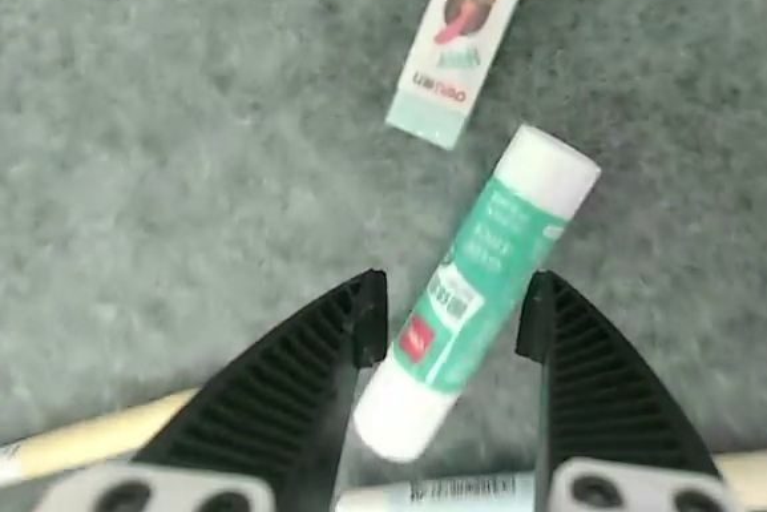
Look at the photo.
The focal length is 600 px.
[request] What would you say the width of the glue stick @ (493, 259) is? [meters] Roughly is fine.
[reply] 0.02
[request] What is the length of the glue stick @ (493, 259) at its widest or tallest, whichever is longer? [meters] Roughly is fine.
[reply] 0.08
